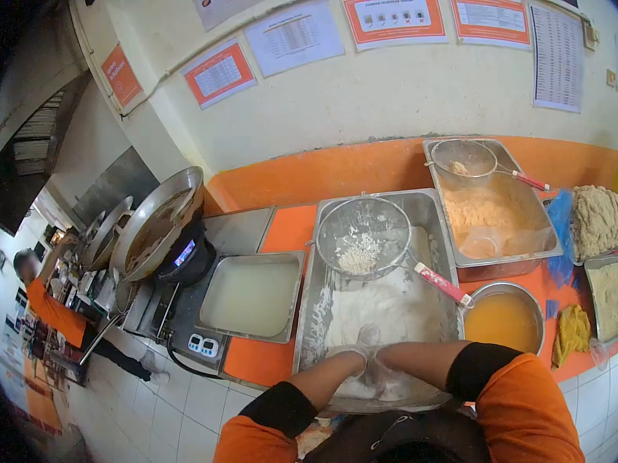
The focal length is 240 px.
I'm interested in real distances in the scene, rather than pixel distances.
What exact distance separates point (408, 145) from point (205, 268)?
0.932 m

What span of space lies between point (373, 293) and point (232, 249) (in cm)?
61.5

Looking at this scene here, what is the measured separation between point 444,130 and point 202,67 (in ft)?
3.204

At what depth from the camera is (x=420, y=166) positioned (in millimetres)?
849

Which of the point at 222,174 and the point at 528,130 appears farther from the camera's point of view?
the point at 222,174

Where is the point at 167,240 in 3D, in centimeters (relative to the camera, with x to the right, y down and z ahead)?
(-40.9, 2.6, 59.3)

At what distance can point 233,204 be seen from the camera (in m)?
1.262

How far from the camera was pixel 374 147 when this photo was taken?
0.863m

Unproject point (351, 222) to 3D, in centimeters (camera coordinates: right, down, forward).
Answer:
(12.0, -2.4, 65.7)

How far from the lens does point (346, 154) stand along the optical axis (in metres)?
0.923

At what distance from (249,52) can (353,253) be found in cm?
77.7

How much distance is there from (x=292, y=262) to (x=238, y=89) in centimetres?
68.6

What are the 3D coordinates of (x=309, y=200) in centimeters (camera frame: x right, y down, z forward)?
(0.3, -14.9, 113.6)

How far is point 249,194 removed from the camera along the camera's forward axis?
3.935ft

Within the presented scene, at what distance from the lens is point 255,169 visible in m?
1.079

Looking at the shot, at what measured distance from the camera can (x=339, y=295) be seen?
0.632 meters

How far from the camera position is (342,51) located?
23.30 inches

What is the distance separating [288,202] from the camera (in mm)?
1173

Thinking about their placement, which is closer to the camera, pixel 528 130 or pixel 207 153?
pixel 528 130

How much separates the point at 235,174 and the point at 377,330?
959mm
